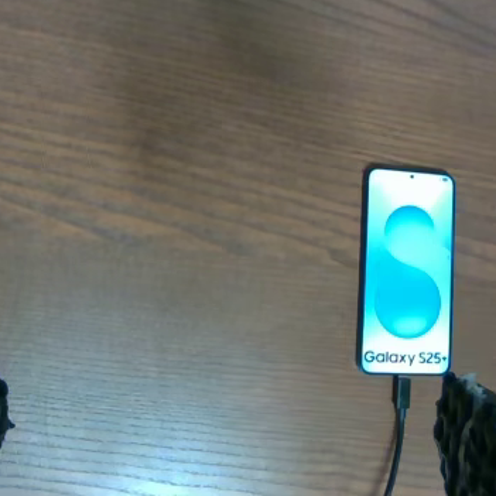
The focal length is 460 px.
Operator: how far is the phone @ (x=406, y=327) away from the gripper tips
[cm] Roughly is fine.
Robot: 29 cm
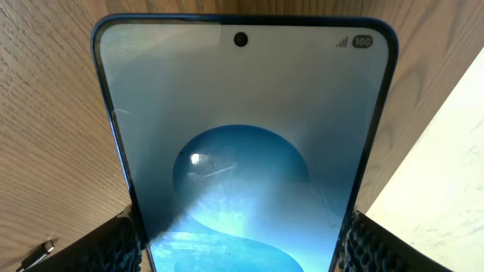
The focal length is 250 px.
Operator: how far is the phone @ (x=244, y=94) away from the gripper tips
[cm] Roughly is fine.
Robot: 5 cm
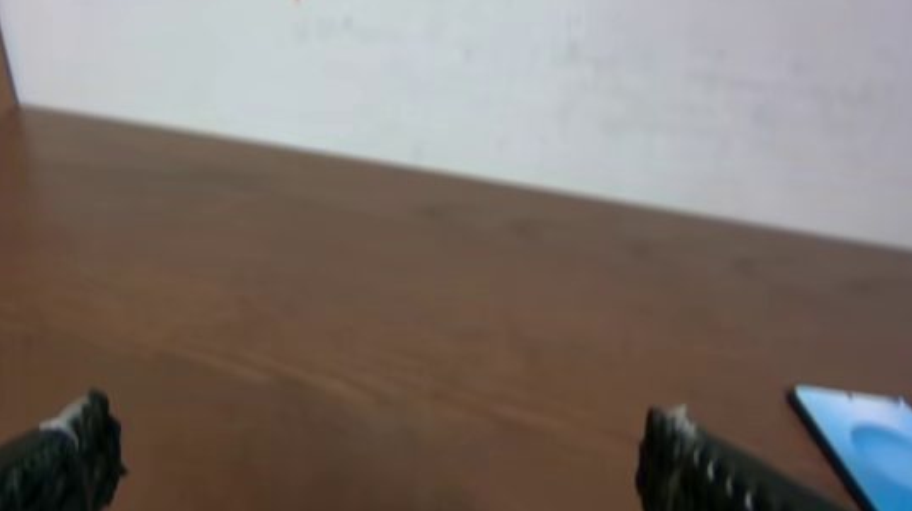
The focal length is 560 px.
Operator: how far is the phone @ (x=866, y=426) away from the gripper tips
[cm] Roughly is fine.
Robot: 39 cm
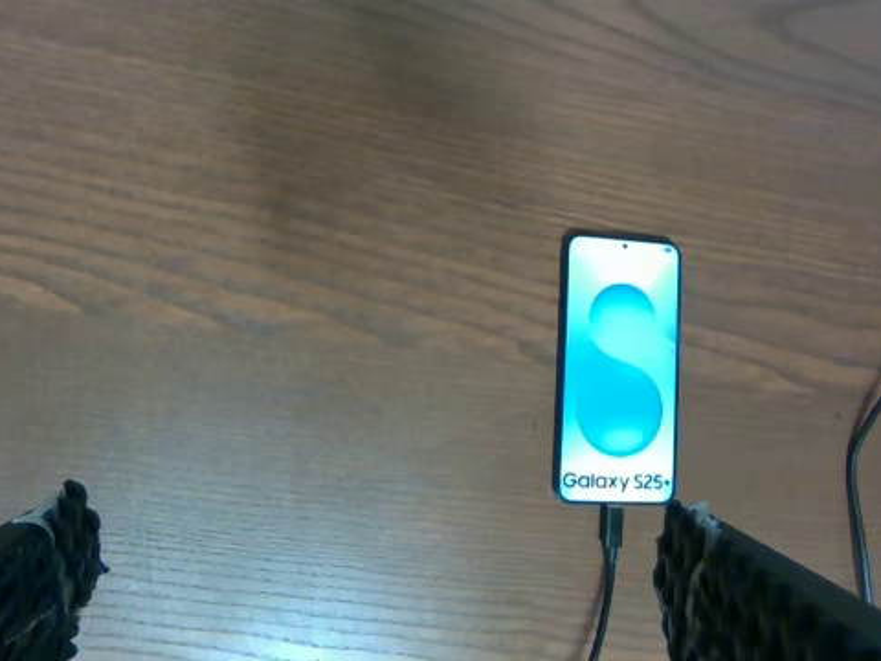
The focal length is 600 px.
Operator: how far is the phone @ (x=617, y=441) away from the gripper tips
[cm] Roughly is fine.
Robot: 29 cm
